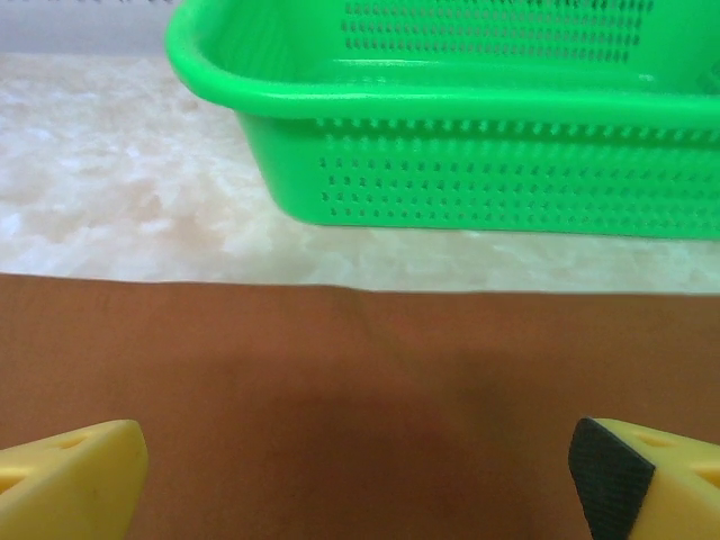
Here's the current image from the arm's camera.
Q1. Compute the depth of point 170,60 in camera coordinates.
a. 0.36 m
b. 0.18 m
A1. b

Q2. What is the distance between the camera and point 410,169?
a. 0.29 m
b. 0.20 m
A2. b

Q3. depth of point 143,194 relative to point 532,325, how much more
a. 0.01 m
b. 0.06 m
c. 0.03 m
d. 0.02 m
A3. b

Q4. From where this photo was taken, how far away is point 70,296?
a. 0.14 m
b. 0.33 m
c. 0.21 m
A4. c

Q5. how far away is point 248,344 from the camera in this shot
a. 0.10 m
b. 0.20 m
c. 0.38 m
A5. b

